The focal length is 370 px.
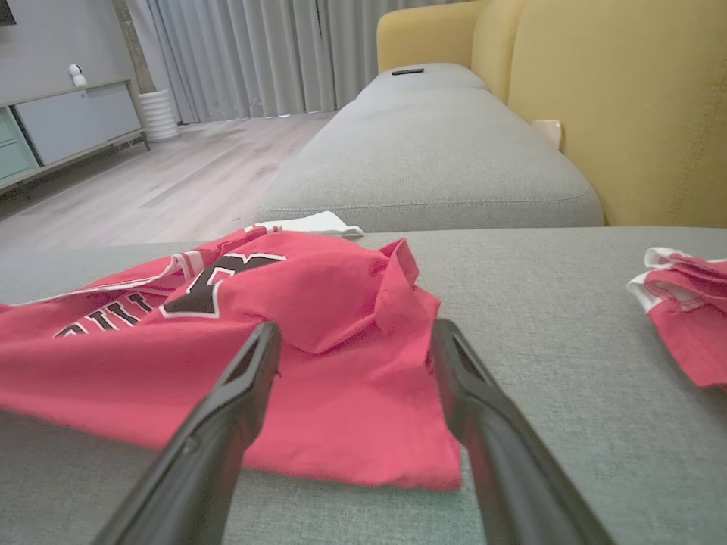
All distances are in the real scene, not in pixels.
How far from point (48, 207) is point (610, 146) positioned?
2419 millimetres

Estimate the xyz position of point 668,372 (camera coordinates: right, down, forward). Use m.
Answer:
(0.166, 0.054, 0.200)

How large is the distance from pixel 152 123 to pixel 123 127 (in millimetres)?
446

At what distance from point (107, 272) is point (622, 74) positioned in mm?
732

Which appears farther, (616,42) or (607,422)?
(616,42)

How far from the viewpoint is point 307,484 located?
15.9 centimetres

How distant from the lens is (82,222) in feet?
5.382

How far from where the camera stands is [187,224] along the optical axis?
148.9 cm

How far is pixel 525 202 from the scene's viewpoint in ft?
1.803

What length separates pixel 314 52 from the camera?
11.163 feet

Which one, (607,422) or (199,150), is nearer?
(607,422)

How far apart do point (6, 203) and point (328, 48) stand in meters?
2.683

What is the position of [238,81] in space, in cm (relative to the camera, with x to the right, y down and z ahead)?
(-117.4, -179.6, 359.7)

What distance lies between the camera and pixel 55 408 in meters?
0.173

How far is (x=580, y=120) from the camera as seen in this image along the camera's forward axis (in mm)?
717

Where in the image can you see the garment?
(289, 334)

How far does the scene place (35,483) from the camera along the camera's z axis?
0.170 m

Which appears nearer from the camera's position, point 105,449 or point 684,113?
point 105,449
